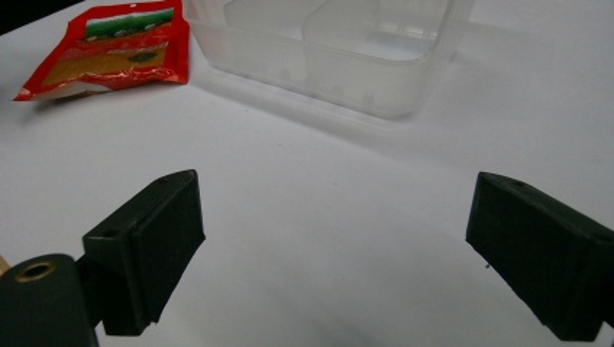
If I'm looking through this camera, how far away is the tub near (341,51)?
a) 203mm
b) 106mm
a)

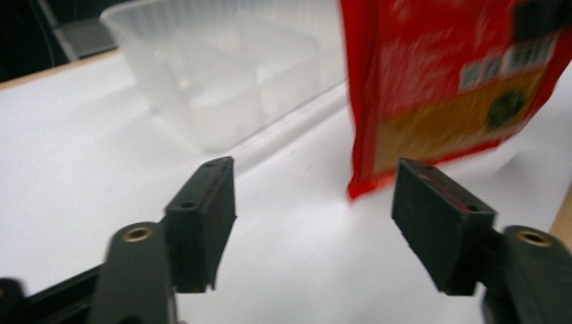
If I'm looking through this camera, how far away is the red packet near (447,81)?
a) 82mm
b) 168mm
b)

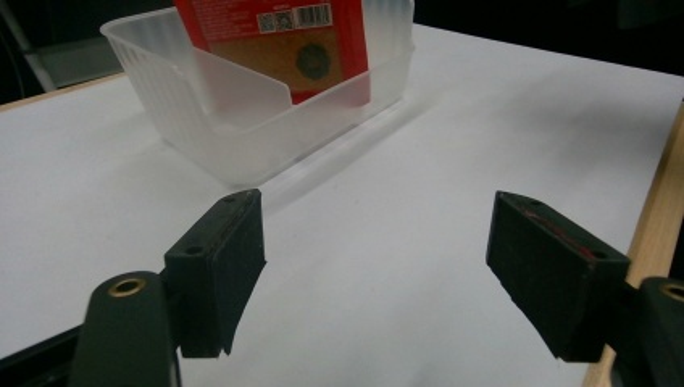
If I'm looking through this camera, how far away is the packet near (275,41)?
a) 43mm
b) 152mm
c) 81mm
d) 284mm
d)

